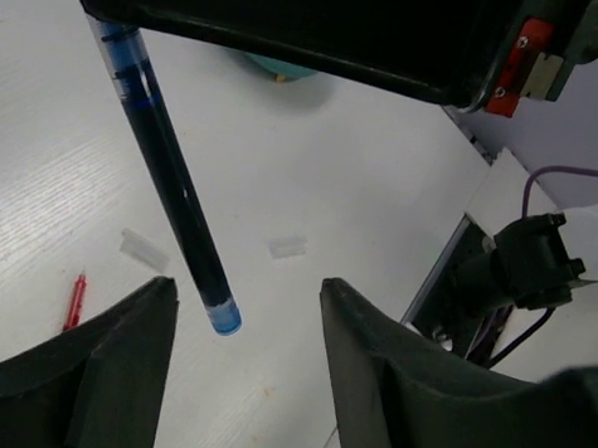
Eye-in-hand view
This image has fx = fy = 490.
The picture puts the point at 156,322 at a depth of 12.1 centimetres.
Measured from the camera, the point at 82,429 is 7.2 centimetres away.
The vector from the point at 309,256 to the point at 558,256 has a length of 22.8 centimetres.
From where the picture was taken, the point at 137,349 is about 10.3 centimetres away.
